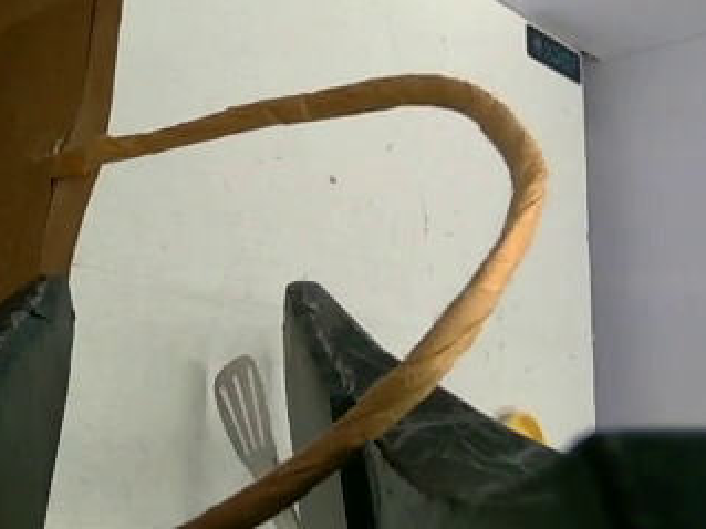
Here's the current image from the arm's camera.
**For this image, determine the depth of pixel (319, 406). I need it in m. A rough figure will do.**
0.11

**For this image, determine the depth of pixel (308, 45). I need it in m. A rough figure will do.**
0.62

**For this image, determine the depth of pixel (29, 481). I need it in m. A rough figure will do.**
0.12

